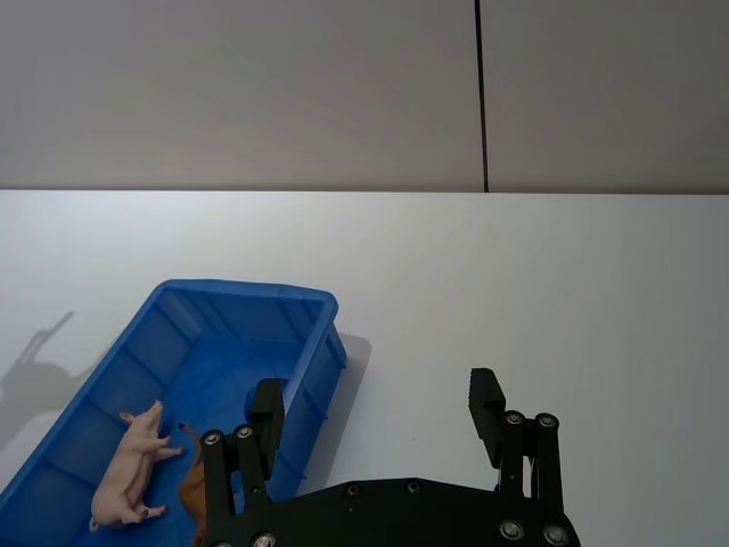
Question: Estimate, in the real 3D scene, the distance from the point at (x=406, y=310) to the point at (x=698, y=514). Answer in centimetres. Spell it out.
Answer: twenty-four centimetres

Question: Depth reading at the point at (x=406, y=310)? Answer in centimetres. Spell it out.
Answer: forty-one centimetres

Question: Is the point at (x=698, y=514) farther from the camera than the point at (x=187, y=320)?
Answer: no

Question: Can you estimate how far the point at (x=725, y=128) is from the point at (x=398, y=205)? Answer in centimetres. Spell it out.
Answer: thirty-one centimetres

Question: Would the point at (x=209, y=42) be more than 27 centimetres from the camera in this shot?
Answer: yes

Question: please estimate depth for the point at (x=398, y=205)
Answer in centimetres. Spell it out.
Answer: fifty-one centimetres

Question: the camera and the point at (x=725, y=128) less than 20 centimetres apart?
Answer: no

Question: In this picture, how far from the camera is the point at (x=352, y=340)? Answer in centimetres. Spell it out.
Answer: forty centimetres

